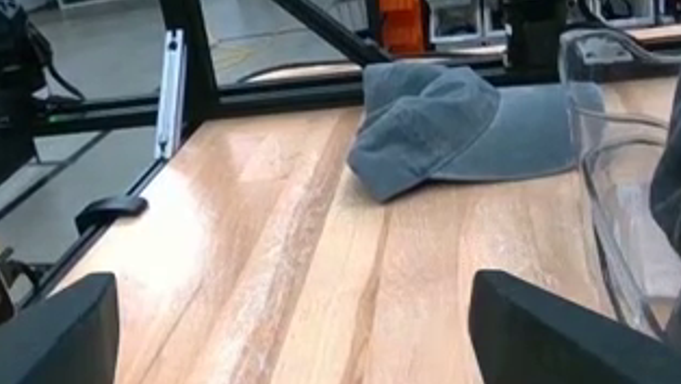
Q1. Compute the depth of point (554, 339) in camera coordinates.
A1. 3.5in

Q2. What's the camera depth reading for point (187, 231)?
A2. 21.8in

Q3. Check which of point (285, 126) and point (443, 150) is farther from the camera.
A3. Point (285, 126)

